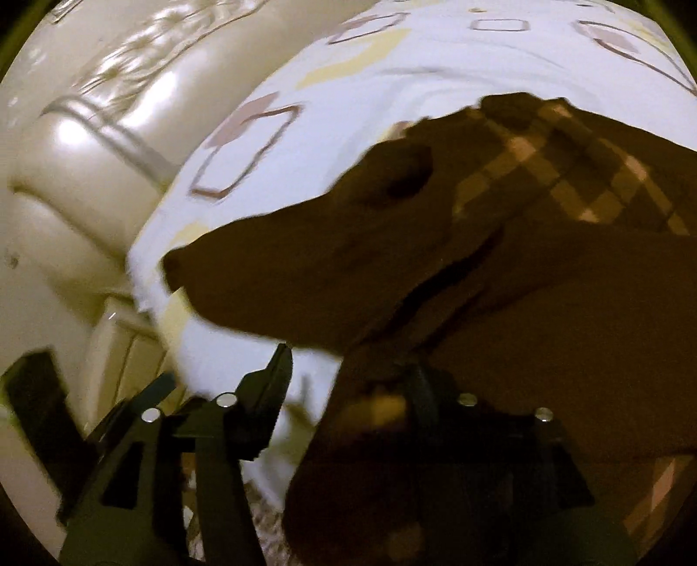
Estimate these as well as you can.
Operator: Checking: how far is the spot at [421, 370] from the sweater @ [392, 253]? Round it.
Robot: approx 7 cm
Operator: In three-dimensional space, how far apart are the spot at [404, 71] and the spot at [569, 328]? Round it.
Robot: Roughly 34 cm in a straight line.
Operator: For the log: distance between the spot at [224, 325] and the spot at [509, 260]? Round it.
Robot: Approximately 21 cm.
